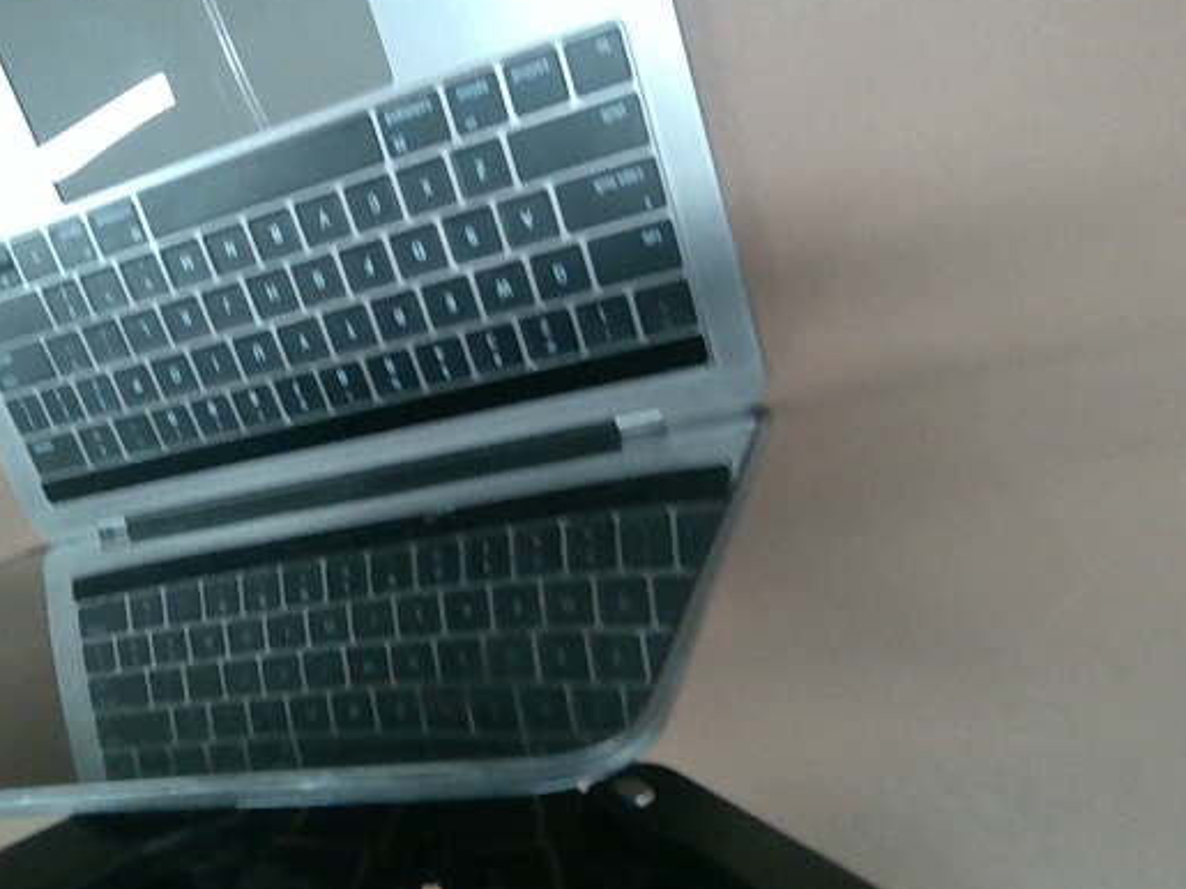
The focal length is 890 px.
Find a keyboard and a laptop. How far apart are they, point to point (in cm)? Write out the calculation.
Keyboard: at (452, 249), depth: about 28.1 cm
Laptop: at (284, 164), depth: about 28.7 cm
Offset in the image plane: about 6.1 cm
Depth offset = 28.7 - 28.1 = 0.6 cm
Total distance = sqrt(offset in the image plane^2 + depth offset^2) = sqrt(6.1^2 + 0.6^2) = 6.1 cm
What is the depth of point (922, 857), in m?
0.319
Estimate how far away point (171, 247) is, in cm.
30.8
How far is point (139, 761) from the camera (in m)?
0.187
